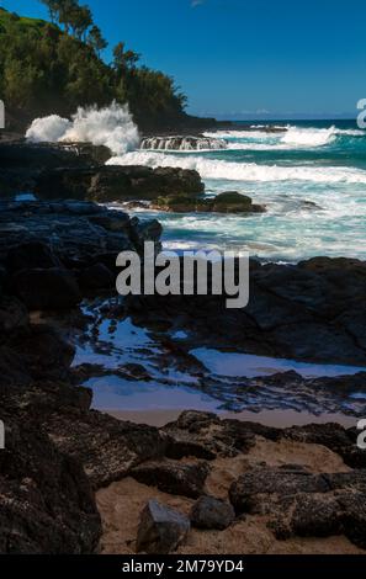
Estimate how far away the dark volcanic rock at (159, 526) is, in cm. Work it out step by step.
Edge pixels: (137, 526), (190, 526)
Physical size ≈ 26.2 cm
Apparent size = 190 − 137 = 53 px
Focal length ≈ 640 px
Distance from the camera = focal length × physical size / apparent size = 640 × 26.2 / 53 = 316.4 cm
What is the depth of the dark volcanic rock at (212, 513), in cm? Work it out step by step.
Edge pixels: (189, 514), (235, 514)
Physical size ≈ 24.8 cm
Apparent size = 235 − 189 = 46 px
Distance from the camera = focal length × physical size / apparent size = 640 × 24.8 / 46 = 345.0 cm
